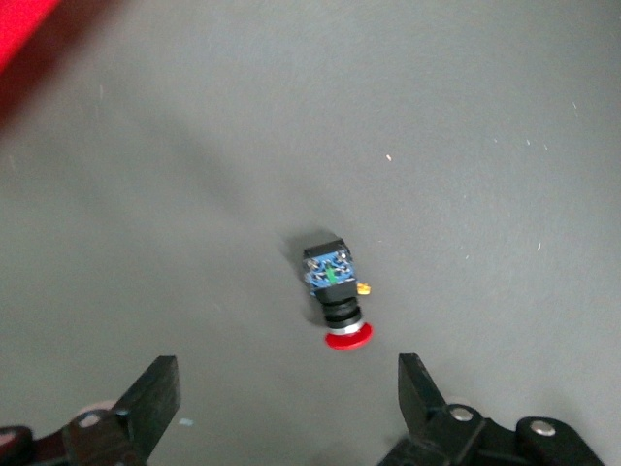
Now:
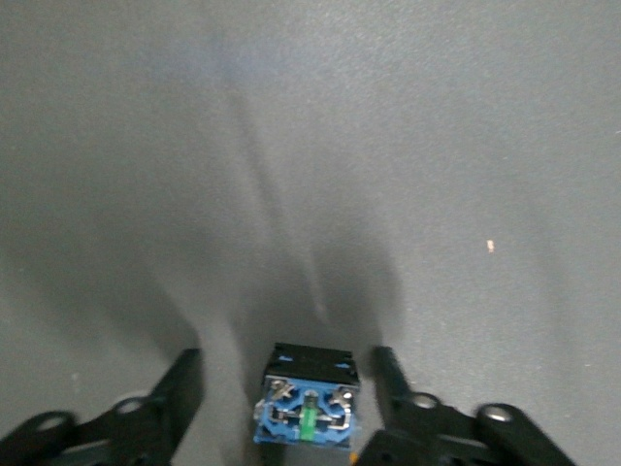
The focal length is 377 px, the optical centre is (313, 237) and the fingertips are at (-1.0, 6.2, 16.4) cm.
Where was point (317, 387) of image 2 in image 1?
[328, 256]
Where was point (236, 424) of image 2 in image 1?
[302, 296]
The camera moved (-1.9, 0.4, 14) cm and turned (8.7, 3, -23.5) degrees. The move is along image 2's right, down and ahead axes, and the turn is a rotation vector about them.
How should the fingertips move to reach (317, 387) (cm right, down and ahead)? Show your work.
Same point in image 1: (328, 256)
Lens distortion: small
Without the rotation = (328, 256) rotated by (-8.7, -3, 23.5) degrees = (288, 313)
Shift in y = 313 − 387 = -74 px
Pixels from centre = 313 − 237 = 76 px
Depth = (focal length × move down − pixels from centre × move ahead) ÷ shift = (377 × 0.4 − 76 × 14) ÷ (-74) = (150.8 − 1064) ÷ (-74) = -913.2 ÷ (-74) = 12.3 cm
Right of the camera = (x − centre x) × depth ÷ focal length = (317 − 313) × 12.3 ÷ 377 = 0.1 cm
Down from the camera = (y − centre y) × depth ÷ focal length = (387 − 237) × 12.3 ÷ 377 = 4.9 cm
Offset = (right, down, depth) − fingertips = (0.1, 4.9, 12.3) − (-1.0, 6.2, 16.4) = (1.1, -1.3, -4.1) cm
Would closing now pinch that exact spot? maybe
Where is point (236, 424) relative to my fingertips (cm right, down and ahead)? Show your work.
Same point in image 1: (302, 296)
Lens distortion: small
Without the rotation = (302, 296) rotated by (-8.7, -3, 23.5) degrees = (247, 341)
Shift in y = 341 − 424 = -83 px
Pixels from centre = 341 − 237 = 104 px
Depth = (focal length × move down − pixels from centre × move ahead) ÷ shift = (377 × 0.4 − 104 × 14) ÷ (-83) = (150.8 − 1456) ÷ (-83) = -1305.2 ÷ (-83) = 15.7 cm
Right of the camera = (x − centre x) × depth ÷ focal length = (236 − 313) × 15.7 ÷ 377 = -3.2 cm
Down from the camera = (y − centre y) × depth ÷ focal length = (424 − 237) × 15.7 ÷ 377 = 7.8 cm
Offset = (right, down, depth) − fingertips = (-3.2, 7.8, 15.7) − (-1.0, 6.2, 16.4) = (-2.2, 1.6, -0.7) cm
Would closing now pinch that exact spot? maybe
